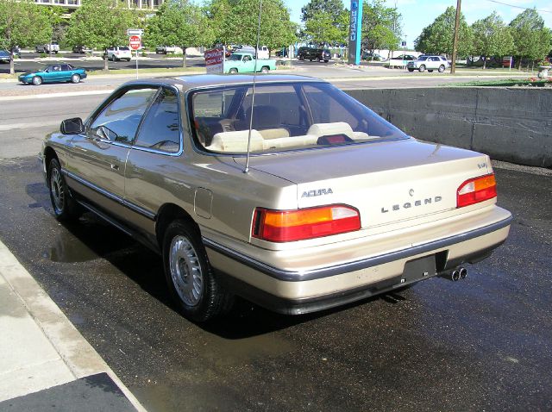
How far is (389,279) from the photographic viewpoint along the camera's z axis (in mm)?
3213

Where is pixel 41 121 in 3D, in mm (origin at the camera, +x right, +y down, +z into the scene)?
(-6814, -2447, 16297)

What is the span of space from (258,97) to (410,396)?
2399 mm

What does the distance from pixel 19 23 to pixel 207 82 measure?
40289mm

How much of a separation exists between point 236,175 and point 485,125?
7182 mm

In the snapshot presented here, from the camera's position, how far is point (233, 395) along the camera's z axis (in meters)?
3.02

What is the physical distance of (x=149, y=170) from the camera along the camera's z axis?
4.03m

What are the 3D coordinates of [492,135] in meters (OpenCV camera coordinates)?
(3.56, -1.16, 9.22)

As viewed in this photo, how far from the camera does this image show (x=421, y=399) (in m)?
2.97

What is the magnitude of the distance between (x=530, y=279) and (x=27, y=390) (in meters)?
3.74

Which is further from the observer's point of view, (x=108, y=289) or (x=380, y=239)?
(x=108, y=289)

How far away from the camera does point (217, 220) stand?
3309mm

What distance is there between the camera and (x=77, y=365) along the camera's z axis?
3238 millimetres

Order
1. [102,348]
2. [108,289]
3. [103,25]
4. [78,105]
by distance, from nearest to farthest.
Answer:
1. [102,348]
2. [108,289]
3. [78,105]
4. [103,25]

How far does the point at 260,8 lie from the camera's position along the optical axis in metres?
3.32

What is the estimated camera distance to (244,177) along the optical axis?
3.21 meters

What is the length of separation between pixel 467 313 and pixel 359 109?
177 cm

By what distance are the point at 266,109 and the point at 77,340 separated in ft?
6.87

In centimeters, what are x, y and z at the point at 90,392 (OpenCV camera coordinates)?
(-99, 99, 297)

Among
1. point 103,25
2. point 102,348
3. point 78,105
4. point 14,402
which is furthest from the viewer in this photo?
point 103,25

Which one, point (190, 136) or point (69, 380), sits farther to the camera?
point (190, 136)

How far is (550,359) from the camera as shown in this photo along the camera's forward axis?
3.33 metres
